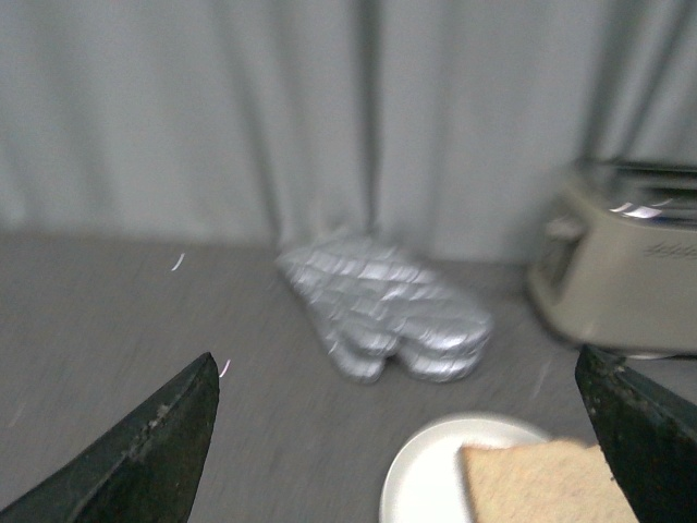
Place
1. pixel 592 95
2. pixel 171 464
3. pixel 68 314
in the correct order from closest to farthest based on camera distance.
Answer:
pixel 171 464
pixel 68 314
pixel 592 95

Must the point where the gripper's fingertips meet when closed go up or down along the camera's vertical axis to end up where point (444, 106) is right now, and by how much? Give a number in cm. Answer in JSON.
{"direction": "up", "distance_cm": 21.9}

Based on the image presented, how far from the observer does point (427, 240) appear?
0.644 metres

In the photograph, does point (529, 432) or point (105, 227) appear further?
point (105, 227)

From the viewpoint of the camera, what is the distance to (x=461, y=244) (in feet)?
2.108

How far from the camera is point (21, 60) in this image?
0.560m

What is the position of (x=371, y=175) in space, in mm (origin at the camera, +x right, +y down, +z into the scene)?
(34, -131, 621)

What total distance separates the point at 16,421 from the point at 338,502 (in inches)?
11.34

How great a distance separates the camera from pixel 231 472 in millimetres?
351

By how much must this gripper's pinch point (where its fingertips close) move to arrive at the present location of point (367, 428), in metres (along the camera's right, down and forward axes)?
(0.007, 0.126, 0.289)

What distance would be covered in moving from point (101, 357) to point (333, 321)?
240 millimetres

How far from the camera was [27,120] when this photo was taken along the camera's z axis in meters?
0.609

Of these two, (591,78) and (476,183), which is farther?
(476,183)

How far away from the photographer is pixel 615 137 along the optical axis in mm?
540

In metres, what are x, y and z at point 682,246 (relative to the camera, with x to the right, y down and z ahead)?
(0.320, -0.020, 0.412)

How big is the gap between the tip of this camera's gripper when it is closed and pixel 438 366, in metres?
0.363

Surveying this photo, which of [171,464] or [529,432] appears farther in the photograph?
[529,432]

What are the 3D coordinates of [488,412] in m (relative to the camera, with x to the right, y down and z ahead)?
(0.134, 0.138, 0.413)

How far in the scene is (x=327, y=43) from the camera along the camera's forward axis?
1.671 feet

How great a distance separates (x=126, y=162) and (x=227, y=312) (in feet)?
1.020

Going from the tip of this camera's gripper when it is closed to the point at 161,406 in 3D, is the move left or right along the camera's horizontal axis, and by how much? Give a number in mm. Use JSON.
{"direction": "left", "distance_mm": 43}

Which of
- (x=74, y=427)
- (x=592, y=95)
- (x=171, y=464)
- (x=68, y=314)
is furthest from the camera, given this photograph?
(x=592, y=95)

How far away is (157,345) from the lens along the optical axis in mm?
453

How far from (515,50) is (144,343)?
0.530m

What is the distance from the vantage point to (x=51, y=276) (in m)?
0.533

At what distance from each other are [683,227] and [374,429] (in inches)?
13.43

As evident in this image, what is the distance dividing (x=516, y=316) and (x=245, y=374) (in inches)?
12.74
